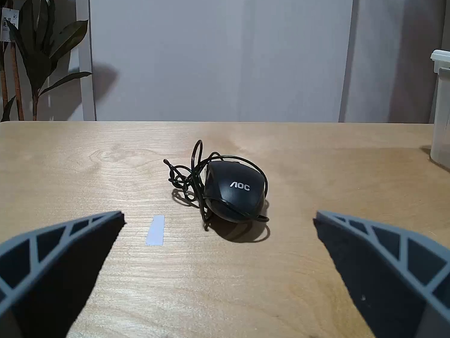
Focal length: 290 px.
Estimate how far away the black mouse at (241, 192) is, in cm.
25.2
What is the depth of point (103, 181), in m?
0.33
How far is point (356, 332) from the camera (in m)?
0.16
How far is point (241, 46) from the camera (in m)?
1.52
